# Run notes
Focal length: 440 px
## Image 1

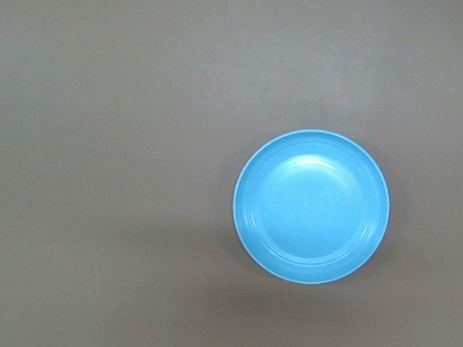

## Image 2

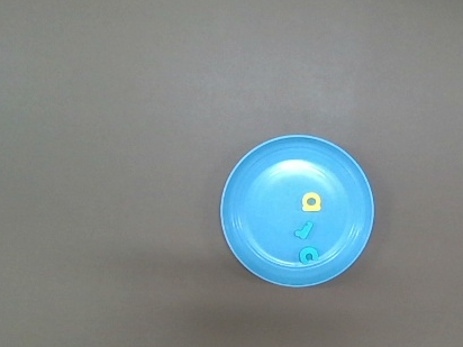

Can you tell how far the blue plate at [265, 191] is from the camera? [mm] From the look of it, the blue plate at [265, 191] is 574 millimetres from the camera.
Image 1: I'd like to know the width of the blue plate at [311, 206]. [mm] The blue plate at [311, 206] measures 198 millimetres across.
